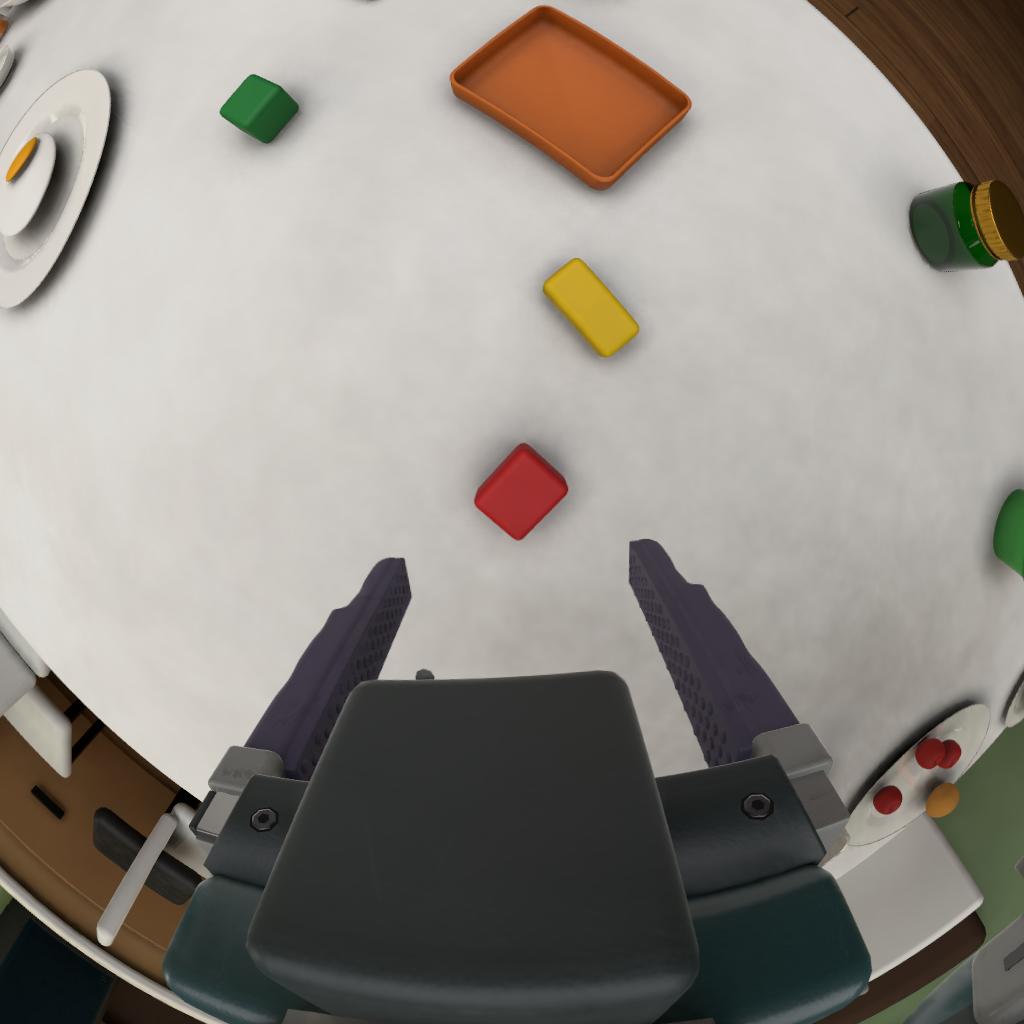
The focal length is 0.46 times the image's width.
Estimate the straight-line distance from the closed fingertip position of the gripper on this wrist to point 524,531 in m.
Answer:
0.12

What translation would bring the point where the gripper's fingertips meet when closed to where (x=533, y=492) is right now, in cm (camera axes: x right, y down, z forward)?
(1.1, -3.3, 11.0)

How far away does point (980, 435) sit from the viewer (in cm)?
28.5

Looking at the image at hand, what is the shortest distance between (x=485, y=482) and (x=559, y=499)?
48 mm

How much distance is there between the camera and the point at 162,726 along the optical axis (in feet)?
1.31

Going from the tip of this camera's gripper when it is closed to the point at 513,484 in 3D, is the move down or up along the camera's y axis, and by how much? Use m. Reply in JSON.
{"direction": "up", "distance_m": 0.037}

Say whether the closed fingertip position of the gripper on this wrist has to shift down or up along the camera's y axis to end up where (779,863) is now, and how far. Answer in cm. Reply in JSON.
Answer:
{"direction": "down", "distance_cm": 2.0}

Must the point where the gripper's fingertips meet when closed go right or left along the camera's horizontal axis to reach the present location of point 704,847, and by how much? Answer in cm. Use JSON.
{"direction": "right", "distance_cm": 2.1}

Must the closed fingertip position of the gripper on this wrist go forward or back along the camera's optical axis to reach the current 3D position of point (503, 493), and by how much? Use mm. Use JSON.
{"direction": "forward", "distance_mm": 111}

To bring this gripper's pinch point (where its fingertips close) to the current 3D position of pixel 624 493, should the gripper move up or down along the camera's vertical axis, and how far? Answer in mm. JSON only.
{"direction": "up", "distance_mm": 34}

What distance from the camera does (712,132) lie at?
0.23m

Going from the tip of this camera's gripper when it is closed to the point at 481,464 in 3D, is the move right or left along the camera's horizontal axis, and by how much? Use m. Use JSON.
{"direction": "left", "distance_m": 0.022}

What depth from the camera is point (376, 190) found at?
246 millimetres

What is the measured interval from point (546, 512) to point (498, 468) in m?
0.04

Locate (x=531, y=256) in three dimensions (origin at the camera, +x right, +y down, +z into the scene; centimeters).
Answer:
(1.2, -15.9, 26.1)

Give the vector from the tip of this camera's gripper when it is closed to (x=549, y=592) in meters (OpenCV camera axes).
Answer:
(0.025, 0.037, 0.165)

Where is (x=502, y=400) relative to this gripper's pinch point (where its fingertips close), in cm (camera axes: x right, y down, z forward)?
(-0.8, -9.2, 12.3)

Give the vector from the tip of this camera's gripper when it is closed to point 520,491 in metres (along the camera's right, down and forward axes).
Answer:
(0.003, -0.033, 0.110)

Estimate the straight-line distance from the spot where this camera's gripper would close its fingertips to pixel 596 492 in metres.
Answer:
0.15

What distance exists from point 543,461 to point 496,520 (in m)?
0.05
